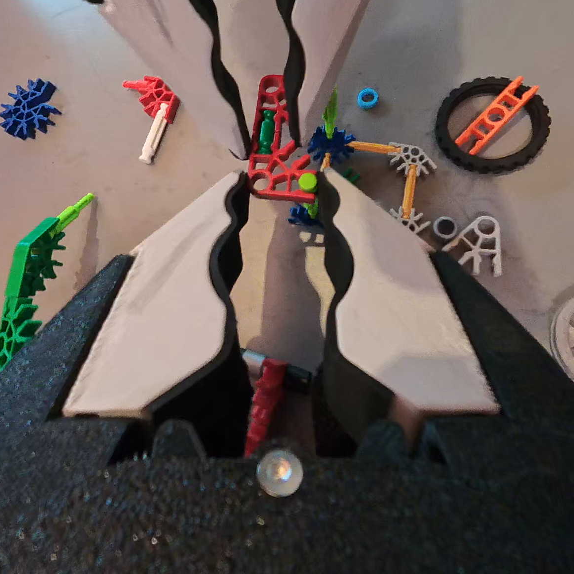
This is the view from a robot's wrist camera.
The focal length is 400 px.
Depth check: which is nearer the camera, the grey table at 534,30 or the short dark green rod at 266,130?
A: the short dark green rod
B: the grey table
A
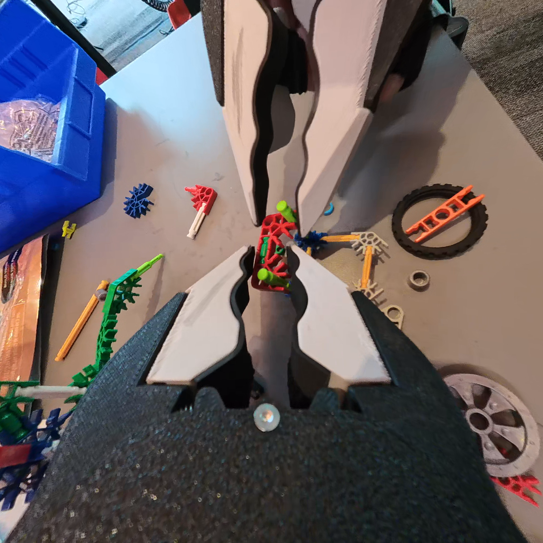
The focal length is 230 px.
Depth check: which is nearer the camera, the grey table at 176,140 or the small red lattice assembly at 276,232?
A: the grey table
B: the small red lattice assembly
B
